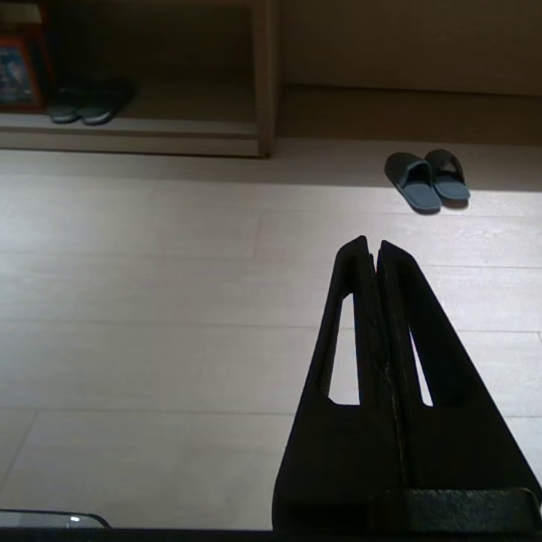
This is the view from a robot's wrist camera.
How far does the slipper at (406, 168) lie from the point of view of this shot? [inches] Depth: 53.0 in.
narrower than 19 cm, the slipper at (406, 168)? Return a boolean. true
